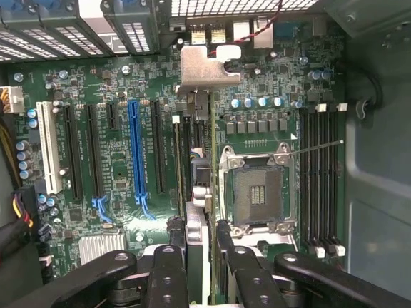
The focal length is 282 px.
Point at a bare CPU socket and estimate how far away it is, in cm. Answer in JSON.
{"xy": [254, 191], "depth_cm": 28.1}
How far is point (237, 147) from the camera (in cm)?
27.6
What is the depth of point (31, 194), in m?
0.266
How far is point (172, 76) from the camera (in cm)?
26.7
